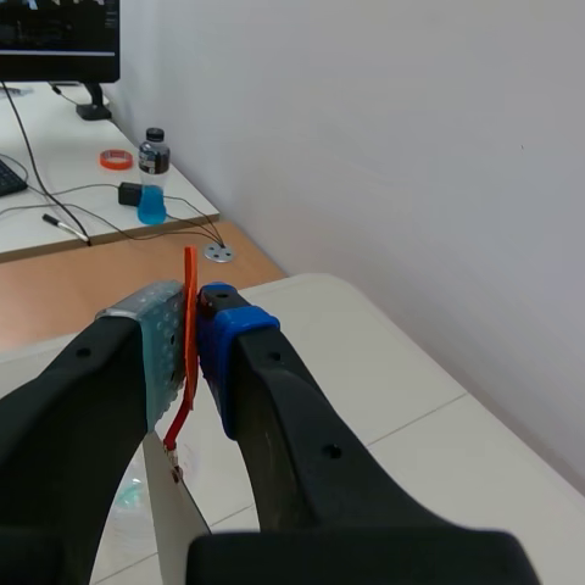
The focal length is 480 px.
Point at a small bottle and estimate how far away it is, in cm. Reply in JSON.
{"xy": [154, 151], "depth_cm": 103.9}
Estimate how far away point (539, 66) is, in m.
0.548
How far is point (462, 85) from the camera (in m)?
0.630
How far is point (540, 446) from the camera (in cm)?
65.2
